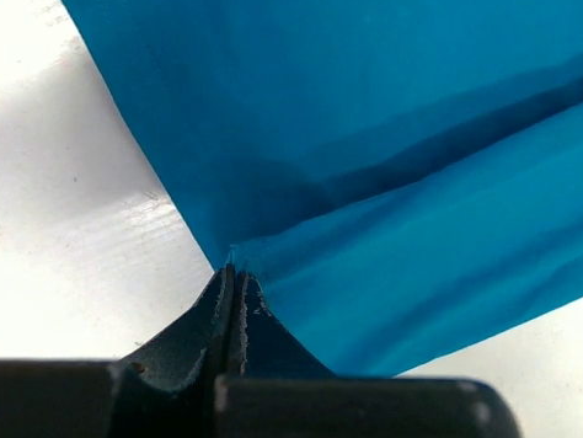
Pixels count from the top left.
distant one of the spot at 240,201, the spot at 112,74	The spot at 240,201
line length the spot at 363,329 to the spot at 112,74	15.0 cm
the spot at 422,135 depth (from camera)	19.5 cm
